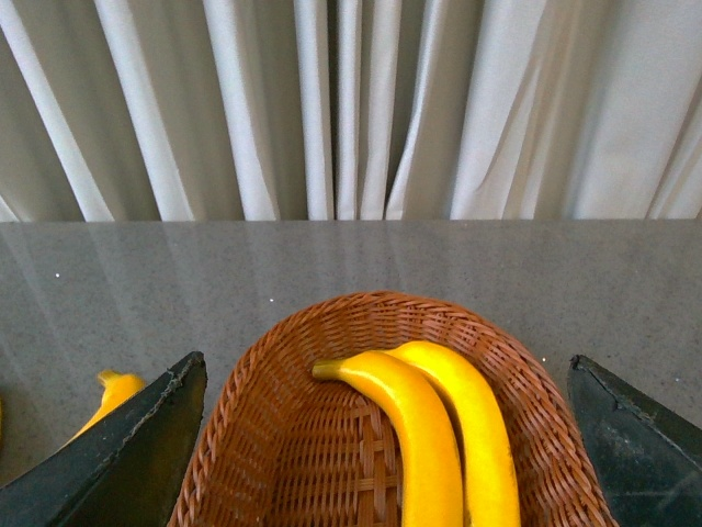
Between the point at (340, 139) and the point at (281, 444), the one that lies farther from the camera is the point at (340, 139).
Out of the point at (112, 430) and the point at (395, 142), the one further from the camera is the point at (395, 142).
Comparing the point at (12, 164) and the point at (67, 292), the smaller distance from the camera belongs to the point at (67, 292).
